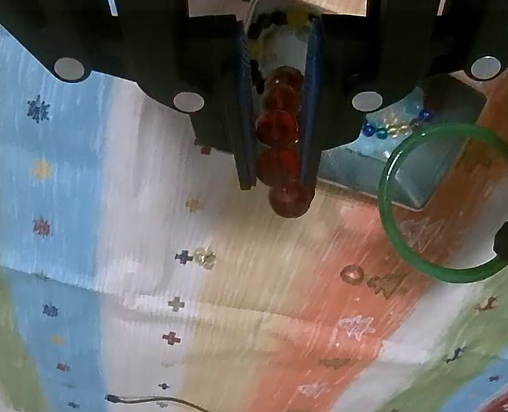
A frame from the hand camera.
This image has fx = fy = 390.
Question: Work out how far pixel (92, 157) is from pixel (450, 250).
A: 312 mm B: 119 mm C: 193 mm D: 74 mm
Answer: A

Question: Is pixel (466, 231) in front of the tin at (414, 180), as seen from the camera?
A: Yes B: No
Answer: B

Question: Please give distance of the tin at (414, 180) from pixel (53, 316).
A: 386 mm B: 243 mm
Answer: A

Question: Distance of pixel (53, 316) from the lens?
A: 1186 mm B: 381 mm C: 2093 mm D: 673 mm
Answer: B

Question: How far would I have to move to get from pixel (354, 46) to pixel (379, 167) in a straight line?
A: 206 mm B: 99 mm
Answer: A

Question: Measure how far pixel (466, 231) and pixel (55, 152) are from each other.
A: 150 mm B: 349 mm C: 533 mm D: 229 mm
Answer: B

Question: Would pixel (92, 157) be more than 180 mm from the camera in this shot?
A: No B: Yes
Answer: B

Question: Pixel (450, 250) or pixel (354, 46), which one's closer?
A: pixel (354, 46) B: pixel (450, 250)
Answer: A

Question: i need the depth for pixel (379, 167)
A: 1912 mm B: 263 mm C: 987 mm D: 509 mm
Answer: B

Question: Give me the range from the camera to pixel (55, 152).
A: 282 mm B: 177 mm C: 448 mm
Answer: A

